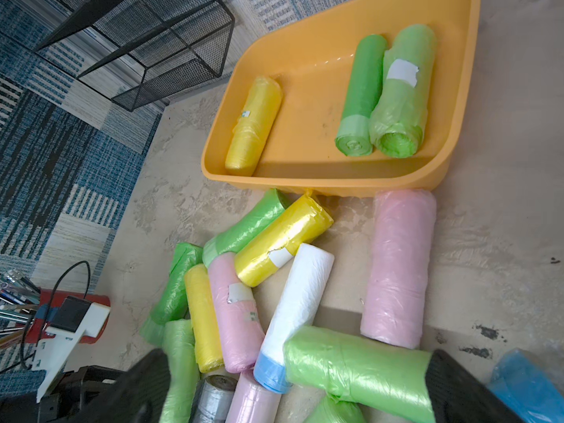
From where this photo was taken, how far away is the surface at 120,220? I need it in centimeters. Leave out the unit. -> 75.7
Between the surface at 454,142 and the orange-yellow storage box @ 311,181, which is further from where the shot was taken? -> orange-yellow storage box @ 311,181
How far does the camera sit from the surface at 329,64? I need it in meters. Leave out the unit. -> 0.429
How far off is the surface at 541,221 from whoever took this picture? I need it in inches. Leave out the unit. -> 8.6
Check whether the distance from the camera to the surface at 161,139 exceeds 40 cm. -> Yes.
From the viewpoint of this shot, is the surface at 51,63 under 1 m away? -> Yes.
